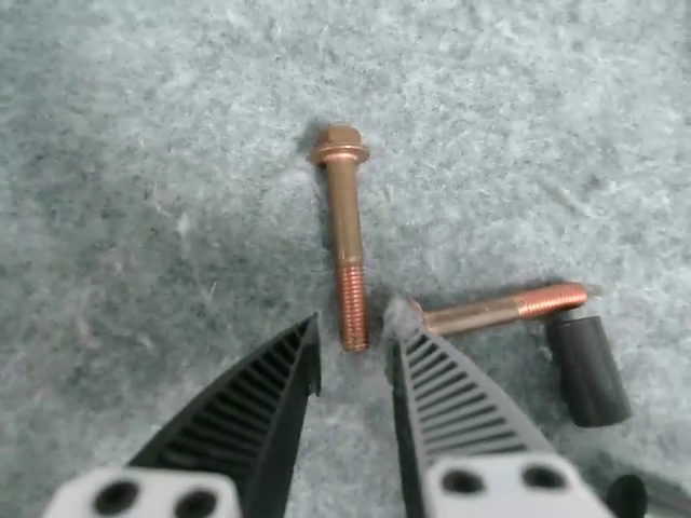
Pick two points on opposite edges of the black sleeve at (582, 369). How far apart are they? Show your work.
Physical span ~ 1.8 cm
Endpoints: (561, 377), (613, 360)
Span in the image = sqrt((613 - 561)**2 + (377 - 360)**2) = 55 px
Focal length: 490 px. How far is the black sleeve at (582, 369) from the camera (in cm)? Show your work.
Distance = focal length * physical span / span in the image = 490 * 1.8 / 55 = 16.0 cm
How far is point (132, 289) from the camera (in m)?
0.153
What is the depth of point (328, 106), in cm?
18.0
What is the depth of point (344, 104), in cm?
18.2
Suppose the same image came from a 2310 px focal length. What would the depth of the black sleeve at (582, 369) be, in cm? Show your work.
Distance = focal length * physical span / span in the image = 2310 * 1.8 / 55 = 75.6 cm
